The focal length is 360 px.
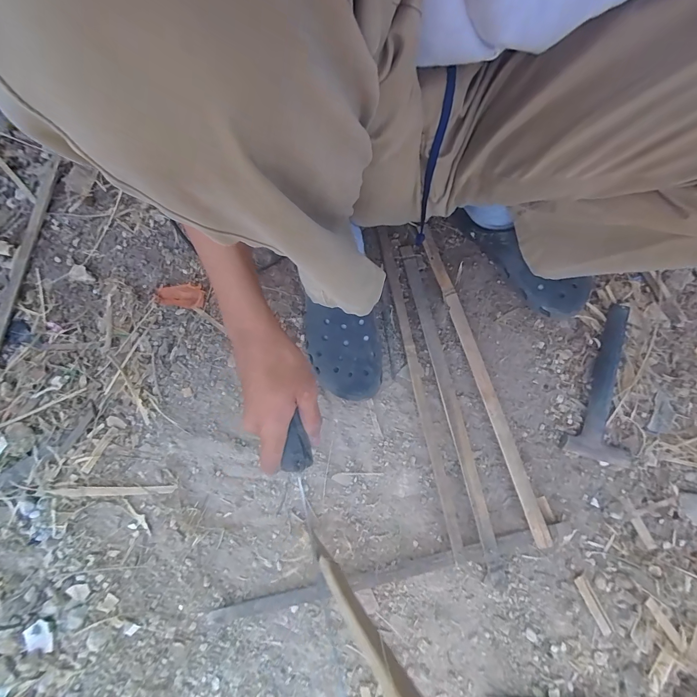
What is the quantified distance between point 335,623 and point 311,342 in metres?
0.387

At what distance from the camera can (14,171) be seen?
648mm

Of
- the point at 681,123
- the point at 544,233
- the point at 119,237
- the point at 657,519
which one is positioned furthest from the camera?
the point at 119,237

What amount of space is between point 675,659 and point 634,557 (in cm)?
11.4

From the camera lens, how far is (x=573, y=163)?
11.35 inches

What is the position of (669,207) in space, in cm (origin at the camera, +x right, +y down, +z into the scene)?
(23.9, -10.5, 26.7)

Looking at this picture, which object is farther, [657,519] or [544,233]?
[657,519]

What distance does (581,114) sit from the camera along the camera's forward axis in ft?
0.887

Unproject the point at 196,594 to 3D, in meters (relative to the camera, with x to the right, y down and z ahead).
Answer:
(-0.208, 0.337, 0.492)

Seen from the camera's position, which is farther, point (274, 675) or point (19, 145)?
point (19, 145)

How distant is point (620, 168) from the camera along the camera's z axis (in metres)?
0.265

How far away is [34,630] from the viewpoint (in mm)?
472

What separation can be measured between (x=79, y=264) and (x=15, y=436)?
0.913 ft

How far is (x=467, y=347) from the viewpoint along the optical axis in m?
0.542

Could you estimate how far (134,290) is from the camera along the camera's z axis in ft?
1.899

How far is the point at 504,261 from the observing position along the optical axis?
0.558 meters

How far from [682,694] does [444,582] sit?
321mm

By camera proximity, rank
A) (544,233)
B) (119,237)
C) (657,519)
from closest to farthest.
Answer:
1. (544,233)
2. (657,519)
3. (119,237)

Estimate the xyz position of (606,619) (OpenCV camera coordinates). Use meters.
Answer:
(0.352, 0.369, 0.490)

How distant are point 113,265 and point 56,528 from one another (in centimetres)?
40.2

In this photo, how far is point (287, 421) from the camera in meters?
0.362

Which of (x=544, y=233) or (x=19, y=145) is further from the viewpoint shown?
(x=19, y=145)

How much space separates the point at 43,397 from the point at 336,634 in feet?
1.802
